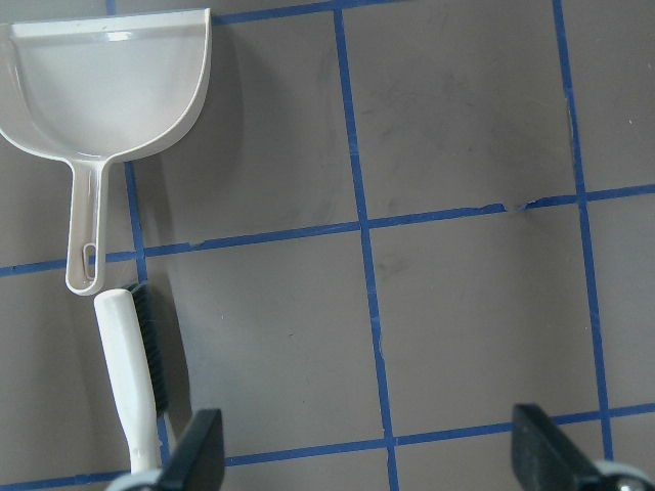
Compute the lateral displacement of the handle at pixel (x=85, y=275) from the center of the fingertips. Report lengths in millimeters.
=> 251 millimetres left
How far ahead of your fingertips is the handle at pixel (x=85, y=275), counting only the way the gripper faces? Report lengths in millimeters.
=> around 302 millimetres
